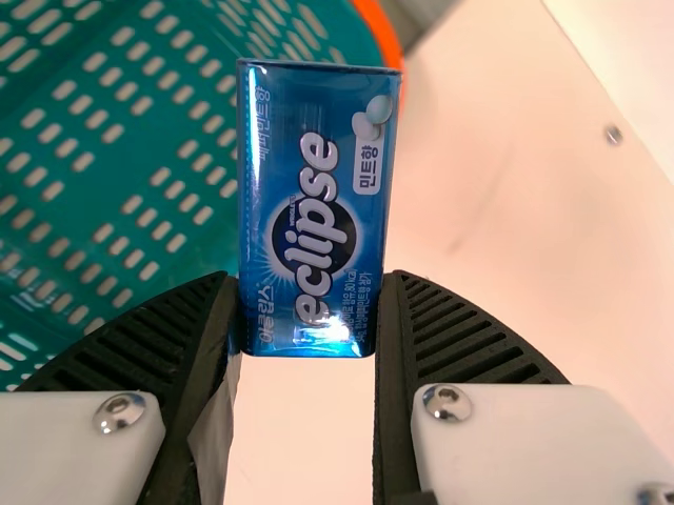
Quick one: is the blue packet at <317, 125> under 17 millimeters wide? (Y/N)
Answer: N
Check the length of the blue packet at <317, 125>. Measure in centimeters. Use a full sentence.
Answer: Along its longest axis, the blue packet at <317, 125> measures 7.6 centimeters.
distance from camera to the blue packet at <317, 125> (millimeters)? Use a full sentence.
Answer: The distance from the camera to the blue packet at <317, 125> is 97 millimeters.
